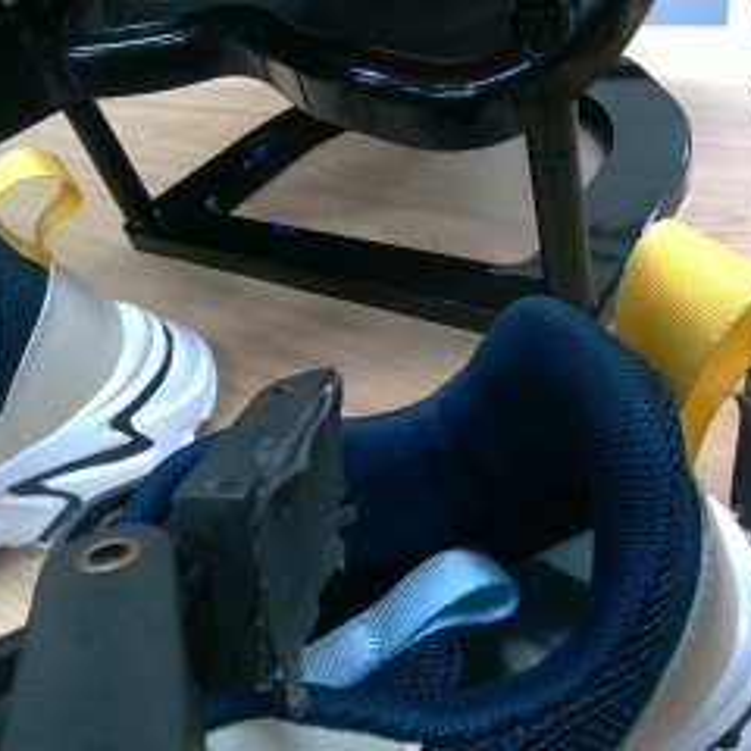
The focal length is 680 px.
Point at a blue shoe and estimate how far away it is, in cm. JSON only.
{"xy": [14, 389], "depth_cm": 19.6}
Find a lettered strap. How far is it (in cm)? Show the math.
Location: (23, 164)
Endpoints: (6, 240), (51, 154)
Apparent span = √((51 - 6)² + (240 - 154)²) = 97 px
Real span ≈ 2.9 cm
Depth = focal length · real span / apparent span = 680 · 2.9 / 97 = 20.3 cm
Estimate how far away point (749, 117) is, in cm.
34.9
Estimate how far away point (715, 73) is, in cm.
39.0
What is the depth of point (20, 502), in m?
0.21
